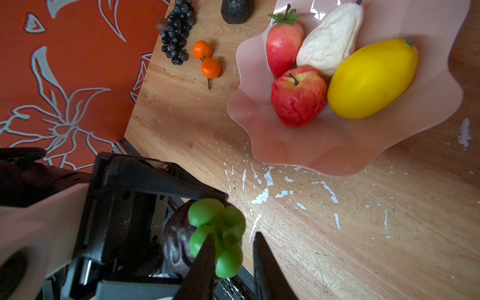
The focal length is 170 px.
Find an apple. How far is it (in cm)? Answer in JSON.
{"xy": [299, 89], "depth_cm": 20.7}
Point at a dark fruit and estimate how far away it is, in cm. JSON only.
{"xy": [237, 9], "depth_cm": 33.3}
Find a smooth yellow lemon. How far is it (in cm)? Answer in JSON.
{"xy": [374, 75], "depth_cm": 16.2}
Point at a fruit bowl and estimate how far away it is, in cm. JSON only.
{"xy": [334, 147], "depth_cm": 21.5}
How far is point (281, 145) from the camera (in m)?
0.248
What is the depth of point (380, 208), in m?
0.205
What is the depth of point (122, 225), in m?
0.128
